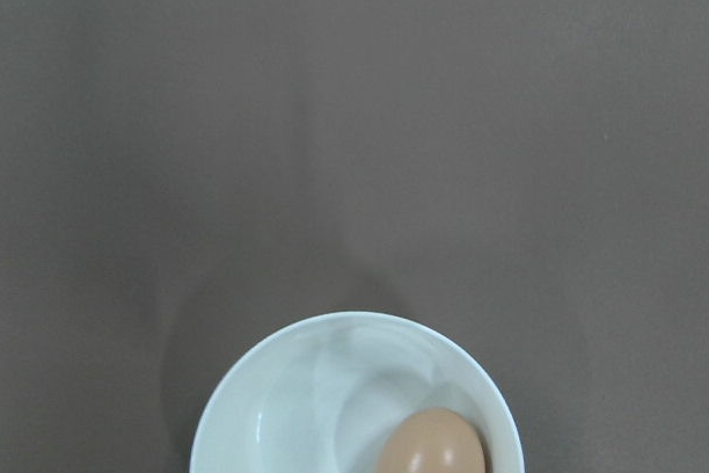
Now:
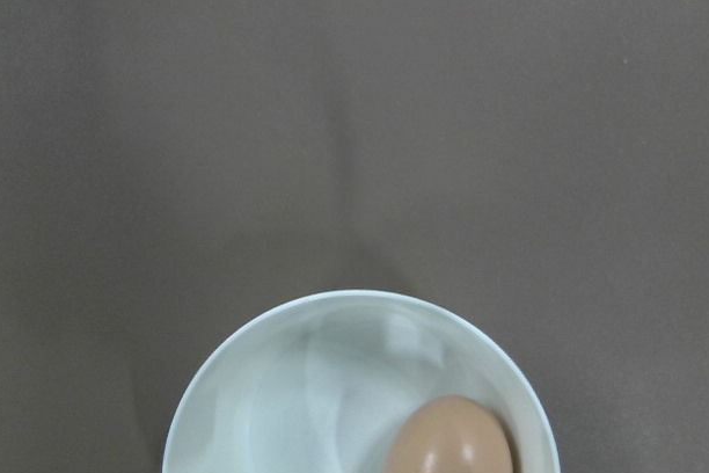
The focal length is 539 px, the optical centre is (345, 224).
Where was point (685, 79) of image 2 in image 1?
[654, 152]
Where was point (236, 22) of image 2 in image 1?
[277, 72]
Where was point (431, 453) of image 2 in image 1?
[418, 456]
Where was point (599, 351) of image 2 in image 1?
[566, 380]
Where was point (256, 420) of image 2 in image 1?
[267, 418]
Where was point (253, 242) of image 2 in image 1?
[275, 263]
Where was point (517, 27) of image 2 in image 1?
[516, 96]
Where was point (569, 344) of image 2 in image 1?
[541, 372]
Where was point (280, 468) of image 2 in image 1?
[284, 462]
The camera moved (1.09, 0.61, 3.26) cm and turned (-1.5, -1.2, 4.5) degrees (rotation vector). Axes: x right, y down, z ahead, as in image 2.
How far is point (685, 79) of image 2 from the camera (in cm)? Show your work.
In image 1: (654, 152)
Lens distortion: small
Without the rotation = (654, 152) rotated by (1.5, 1.2, -4.5) degrees = (663, 112)
Parallax in y = 112 - 79 = 33 px
Pixels from centre = 112 - 224 = -112 px
Depth = (focal length × move down - pixels from centre × move ahead) / parallax = (539 × 0.61 - (-112) × 3.26) / 33 = (328.79 - (-365.12)) / 33 = 693.91 / 33 = 21.0 cm
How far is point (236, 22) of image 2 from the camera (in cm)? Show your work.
In image 1: (277, 72)
Lens distortion: small
Without the rotation = (277, 72) rotated by (1.5, 1.2, -4.5) degrees = (276, 63)
Parallax in y = 63 - 22 = 41 px
Pixels from centre = 63 - 224 = -161 px
Depth = (focal length × move down - pixels from centre × move ahead) / parallax = (539 × 0.61 - (-161) × 3.26) / 41 = (328.79 - (-524.86)) / 41 = 853.65 / 41 = 20.8 cm
